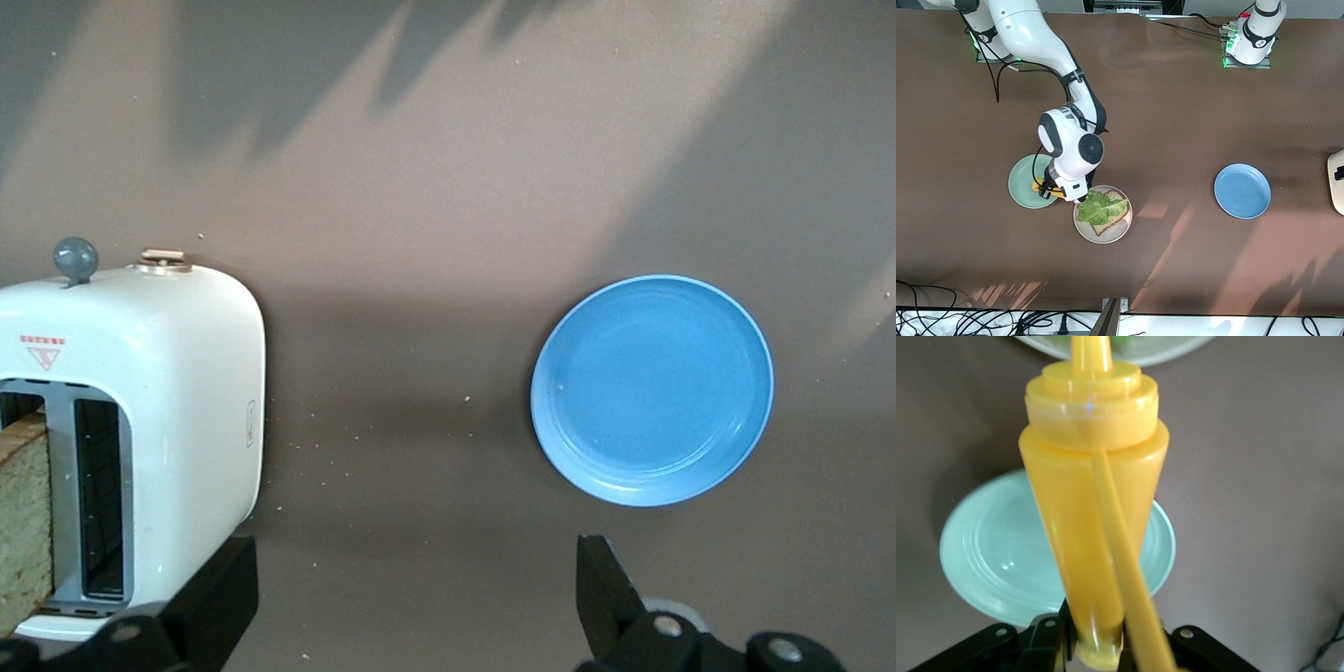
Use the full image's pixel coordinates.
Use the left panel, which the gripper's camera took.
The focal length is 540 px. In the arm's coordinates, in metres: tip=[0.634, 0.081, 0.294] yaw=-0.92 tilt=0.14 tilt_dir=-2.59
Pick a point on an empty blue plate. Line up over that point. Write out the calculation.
Empty blue plate: pixel (652, 390)
Spot straight below the gripper: (445, 334)
Gap right in the image ≈ 0.177 m
Gap up in the image ≈ -0.051 m
Image right, in the arm's axes = (cos(yaw), sin(yaw)) = (cos(-0.92), sin(-0.92)) = (0.606, -0.796)
Image up, in the arm's axes = (-sin(yaw), cos(yaw)) = (0.796, 0.606)
Move = gap right · image right + gap up · image up = 0.177 · (0.606, -0.796) + (-0.051) · (0.796, 0.606) = (0.067, -0.172) m
New position = tip + move = (0.634, 0.081) + (0.067, -0.172) = (0.701, -0.091) m
Distance to move = √(0.067² + (-0.172)²) = 0.185 m
Already lined up (within 0.02 m)? 0.185 ≥ 0.02, so no
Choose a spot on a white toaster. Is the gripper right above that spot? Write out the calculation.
White toaster: pixel (169, 407)
Spot straight below the gripper: (445, 334)
Gap right in the image ≈ -0.154 m
Gap up in the image ≈ -0.006 m
Image right, in the arm's axes = (cos(yaw), sin(yaw)) = (cos(-0.92), sin(-0.92)) = (0.606, -0.796)
Image up, in the arm's axes = (-sin(yaw), cos(yaw)) = (0.796, 0.606)
Move = gap right · image right + gap up · image up = -0.154 · (0.606, -0.796) + (-0.006) · (0.796, 0.606) = (-0.098, 0.119) m
New position = tip + move = (0.634, 0.081) + (-0.098, 0.119) = (0.536, 0.200) m
Distance to move = √((-0.098)² + 0.119²) = 0.154 m
Lined up (within 0.02 m)? 0.154 ≥ 0.02, so no
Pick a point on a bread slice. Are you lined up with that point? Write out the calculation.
Bread slice: pixel (22, 519)
Spot straight below the gripper: (445, 334)
Gap right in the image ≈ -0.228 m
Gap up in the image ≈ -0.060 m
Image right, in the arm's axes = (cos(yaw), sin(yaw)) = (cos(-0.92), sin(-0.92)) = (0.606, -0.796)
Image up, in the arm's axes = (-sin(yaw), cos(yaw)) = (0.796, 0.606)
Move = gap right · image right + gap up · image up = -0.228 · (0.606, -0.796) + (-0.060) · (0.796, 0.606) = (-0.186, 0.145) m
New position = tip + move = (0.634, 0.081) + (-0.186, 0.145) = (0.448, 0.226) m
Distance to move = √((-0.186)² + 0.145²) = 0.236 m
Lined up (within 0.02 m)? 0.236 ≥ 0.02, so no
